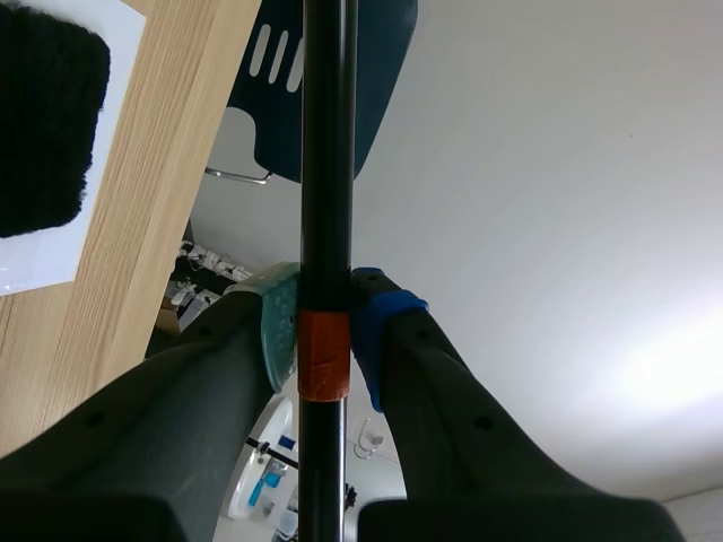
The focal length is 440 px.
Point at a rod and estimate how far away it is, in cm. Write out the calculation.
Location: (325, 169)
Endpoints: (300, 270), (349, 271)
Size in pixels = √((349 - 300)² + (271 - 270)²) = 49 px
Physical size ≈ 1.2 cm
Distance from the camera = focal length × physical size / size in pixels = 440 × 1.2 / 49 = 10.8 cm
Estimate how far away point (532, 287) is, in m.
1.43
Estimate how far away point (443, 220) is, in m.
1.37
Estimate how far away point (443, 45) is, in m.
1.05
